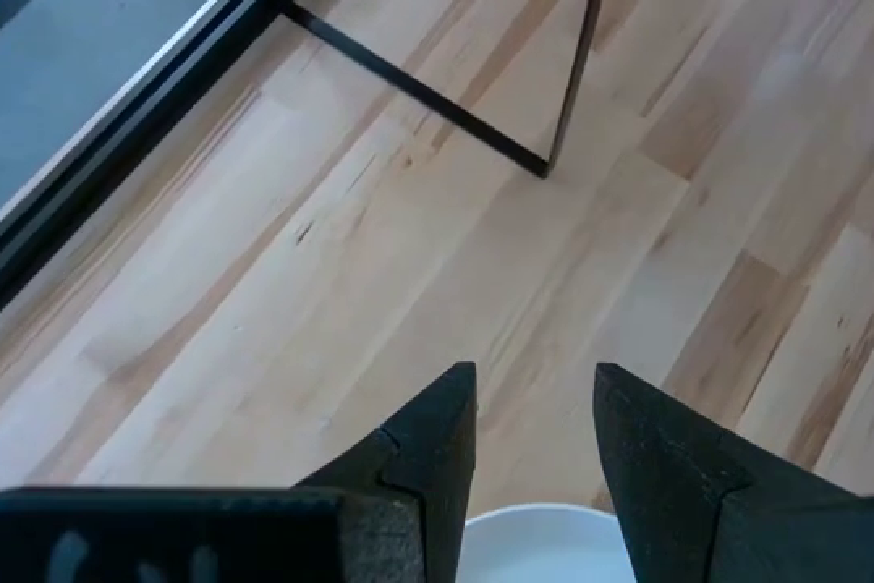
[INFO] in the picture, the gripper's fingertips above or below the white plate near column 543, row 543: above
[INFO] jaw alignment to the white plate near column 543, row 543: 1.4 cm to the right, 14.7 cm down
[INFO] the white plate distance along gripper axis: 10.4 cm
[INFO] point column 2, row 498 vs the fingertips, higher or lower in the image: lower
